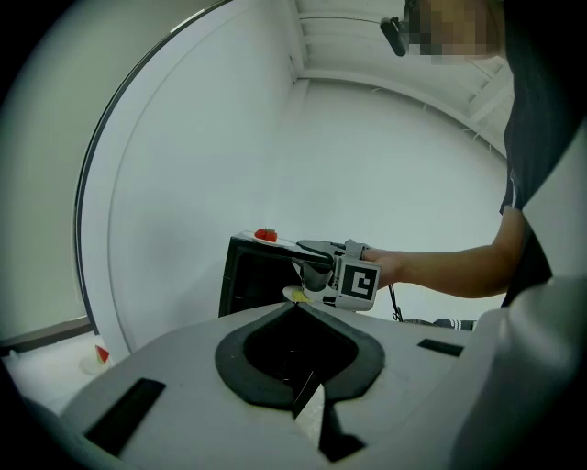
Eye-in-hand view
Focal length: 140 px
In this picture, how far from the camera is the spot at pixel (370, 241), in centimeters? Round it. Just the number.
97
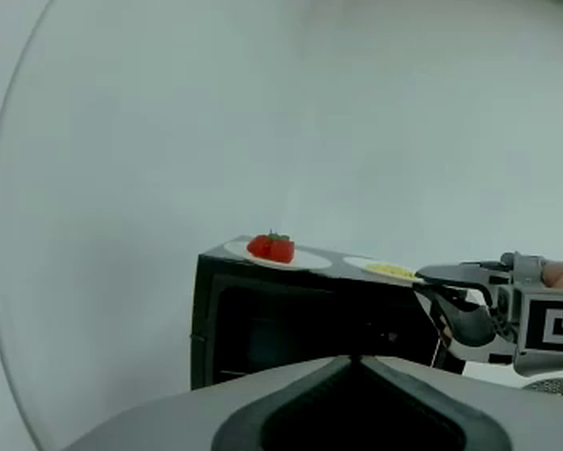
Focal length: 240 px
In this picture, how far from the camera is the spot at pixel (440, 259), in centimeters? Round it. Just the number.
81
